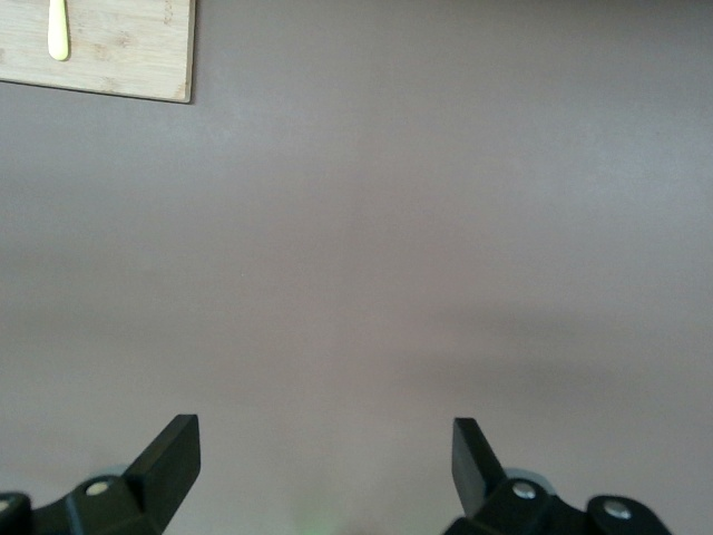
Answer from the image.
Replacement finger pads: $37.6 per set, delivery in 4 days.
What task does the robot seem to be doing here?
Unclear; perhaps a kitchen task, with the gripper empty.

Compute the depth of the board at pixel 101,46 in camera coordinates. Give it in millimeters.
541 millimetres from the camera.

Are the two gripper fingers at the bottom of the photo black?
Yes, both gripper fingers are black.

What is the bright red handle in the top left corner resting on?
The handle is pale yellow, not red; it's on a wooden board.

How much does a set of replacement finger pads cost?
$37.6 per set

